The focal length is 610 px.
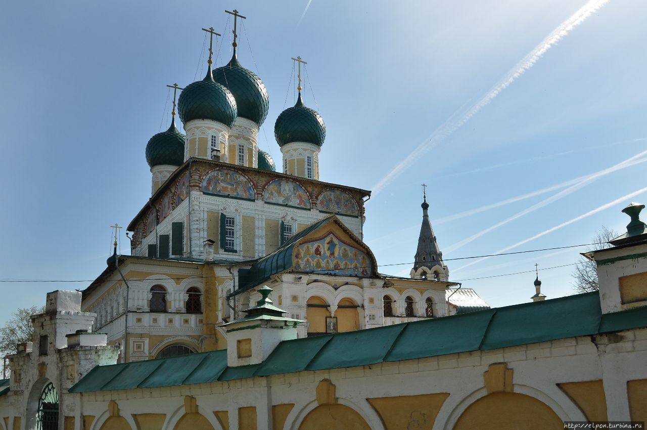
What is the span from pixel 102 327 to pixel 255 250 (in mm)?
5924

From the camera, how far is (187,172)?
867 inches

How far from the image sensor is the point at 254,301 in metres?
18.4

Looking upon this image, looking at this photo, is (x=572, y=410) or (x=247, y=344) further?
(x=247, y=344)

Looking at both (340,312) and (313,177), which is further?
(313,177)

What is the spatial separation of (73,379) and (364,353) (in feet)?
20.7

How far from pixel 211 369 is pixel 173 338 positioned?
1140cm

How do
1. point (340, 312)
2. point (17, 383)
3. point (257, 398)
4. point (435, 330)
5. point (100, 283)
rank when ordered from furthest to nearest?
point (100, 283)
point (340, 312)
point (17, 383)
point (257, 398)
point (435, 330)

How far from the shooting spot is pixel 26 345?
12.5 m

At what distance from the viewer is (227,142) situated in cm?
2475

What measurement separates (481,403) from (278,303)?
11.6 meters

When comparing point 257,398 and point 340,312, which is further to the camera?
point 340,312

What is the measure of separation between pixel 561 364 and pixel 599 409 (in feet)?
1.43

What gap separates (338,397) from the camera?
267 inches

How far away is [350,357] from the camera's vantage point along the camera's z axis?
6785mm

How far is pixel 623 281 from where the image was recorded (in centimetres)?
523

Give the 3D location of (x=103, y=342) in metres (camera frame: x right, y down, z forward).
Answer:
(-3.95, 2.29, 11.05)

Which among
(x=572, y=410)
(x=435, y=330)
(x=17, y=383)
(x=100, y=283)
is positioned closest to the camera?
(x=572, y=410)

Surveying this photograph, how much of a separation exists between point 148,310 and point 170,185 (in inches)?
247

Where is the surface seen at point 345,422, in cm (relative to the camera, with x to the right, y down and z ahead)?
(25, 228, 674)

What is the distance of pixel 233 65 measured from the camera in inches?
1076

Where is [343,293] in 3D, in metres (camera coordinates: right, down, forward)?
(0.59, 2.26, 17.75)

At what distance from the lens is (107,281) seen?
21.2 meters
